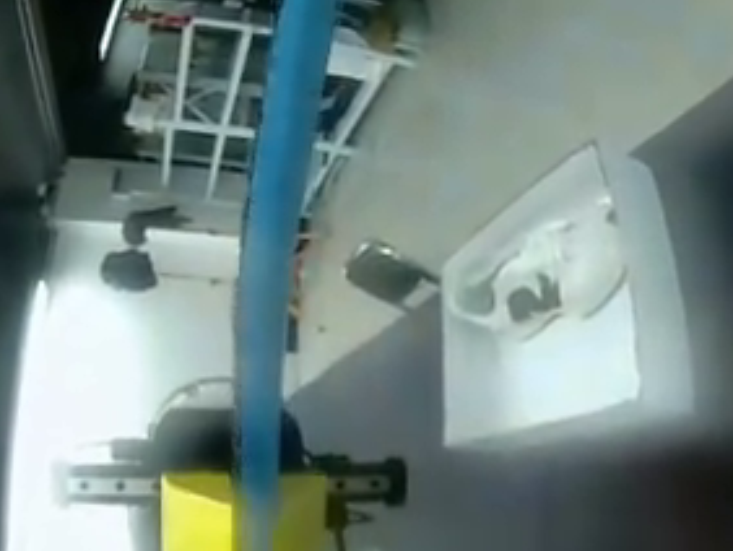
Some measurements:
1. How far away does pixel (94, 487) sit from the point where this was shot in centimeters?
18
2. Which one is more distant from the lens: pixel (230, 209) or pixel (383, 165)?
pixel (230, 209)
3. From this vantage point, how far off is pixel (349, 445) in centimeters?
142
